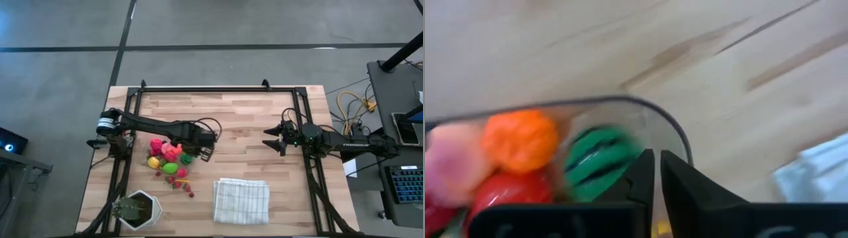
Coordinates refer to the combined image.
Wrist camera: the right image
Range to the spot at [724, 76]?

18.5 cm

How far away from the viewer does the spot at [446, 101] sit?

18.4 cm

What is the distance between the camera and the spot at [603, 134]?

17.7 cm

